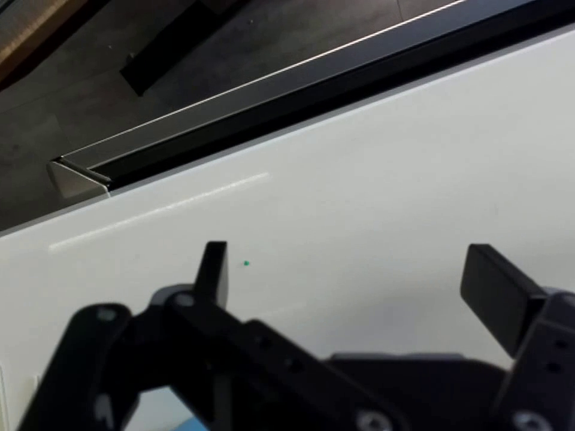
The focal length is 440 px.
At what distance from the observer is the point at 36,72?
115.3cm

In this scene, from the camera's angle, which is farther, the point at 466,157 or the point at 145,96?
the point at 145,96

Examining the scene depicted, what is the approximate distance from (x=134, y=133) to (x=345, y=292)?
0.692 feet

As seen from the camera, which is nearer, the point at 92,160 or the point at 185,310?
the point at 185,310

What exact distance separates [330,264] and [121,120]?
3.369 ft

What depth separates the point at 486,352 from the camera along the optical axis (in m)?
0.343

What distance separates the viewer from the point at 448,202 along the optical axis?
1.021 feet

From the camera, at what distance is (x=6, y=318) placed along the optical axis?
1.131 ft

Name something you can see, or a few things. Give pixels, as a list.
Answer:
- bowl (191, 425)

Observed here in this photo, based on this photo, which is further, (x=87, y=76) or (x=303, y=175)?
(x=87, y=76)

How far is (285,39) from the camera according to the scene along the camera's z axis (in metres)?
1.104

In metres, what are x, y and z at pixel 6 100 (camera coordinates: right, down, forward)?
(-0.780, -0.320, 1.178)

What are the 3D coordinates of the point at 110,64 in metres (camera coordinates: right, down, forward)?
(-0.468, -0.400, 1.137)

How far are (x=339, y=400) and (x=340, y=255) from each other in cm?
25.2

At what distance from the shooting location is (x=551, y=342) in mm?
95

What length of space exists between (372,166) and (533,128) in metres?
0.105

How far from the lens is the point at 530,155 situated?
0.302 m

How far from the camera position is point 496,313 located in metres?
0.142
